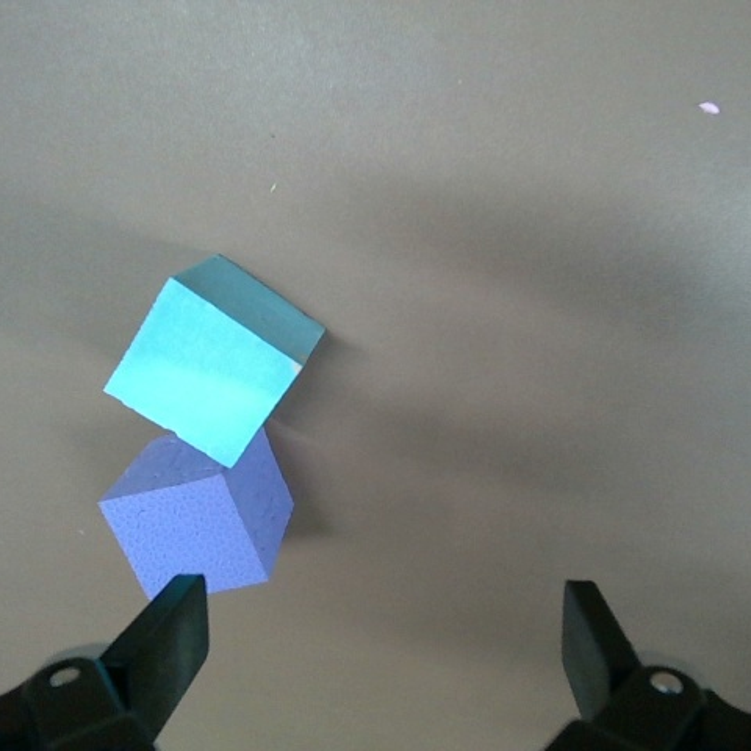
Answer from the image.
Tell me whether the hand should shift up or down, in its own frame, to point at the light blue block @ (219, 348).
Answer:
Up.
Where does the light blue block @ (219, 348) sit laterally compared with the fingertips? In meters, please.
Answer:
Left: 0.072 m.
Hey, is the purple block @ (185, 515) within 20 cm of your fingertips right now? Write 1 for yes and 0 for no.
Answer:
1
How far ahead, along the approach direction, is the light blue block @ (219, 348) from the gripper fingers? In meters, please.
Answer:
About 0.085 m.
